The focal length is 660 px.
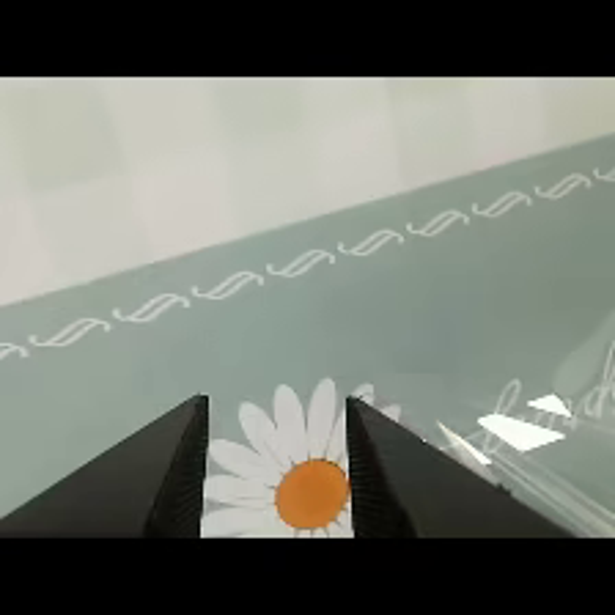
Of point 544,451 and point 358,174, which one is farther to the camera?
point 544,451

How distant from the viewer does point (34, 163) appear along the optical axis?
254 millimetres

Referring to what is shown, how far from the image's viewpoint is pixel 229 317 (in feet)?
0.960

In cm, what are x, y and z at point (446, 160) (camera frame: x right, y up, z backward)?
(7.4, 7.3, -30.5)

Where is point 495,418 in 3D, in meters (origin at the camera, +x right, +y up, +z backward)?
(0.111, -0.053, -0.348)

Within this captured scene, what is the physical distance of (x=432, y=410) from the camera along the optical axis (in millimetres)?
335

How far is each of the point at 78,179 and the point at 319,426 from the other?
0.514 ft

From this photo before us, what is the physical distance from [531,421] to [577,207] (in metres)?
0.115

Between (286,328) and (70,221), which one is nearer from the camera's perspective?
(70,221)

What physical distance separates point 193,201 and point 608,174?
212 millimetres

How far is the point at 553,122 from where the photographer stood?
31.7 centimetres

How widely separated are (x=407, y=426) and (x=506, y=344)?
0.067m

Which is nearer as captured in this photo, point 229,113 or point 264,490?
point 229,113

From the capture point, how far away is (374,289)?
310 millimetres

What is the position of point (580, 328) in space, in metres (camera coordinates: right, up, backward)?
(0.157, -0.005, -0.351)

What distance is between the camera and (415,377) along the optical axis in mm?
328

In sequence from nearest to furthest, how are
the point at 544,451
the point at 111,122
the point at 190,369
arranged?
the point at 111,122, the point at 190,369, the point at 544,451

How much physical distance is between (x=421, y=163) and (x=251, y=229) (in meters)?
0.085

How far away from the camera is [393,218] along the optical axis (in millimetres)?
305

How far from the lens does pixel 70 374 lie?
0.278m

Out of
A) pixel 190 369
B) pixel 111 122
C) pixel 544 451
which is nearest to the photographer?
pixel 111 122

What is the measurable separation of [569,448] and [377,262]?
164 mm

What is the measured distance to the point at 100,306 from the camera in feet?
0.902
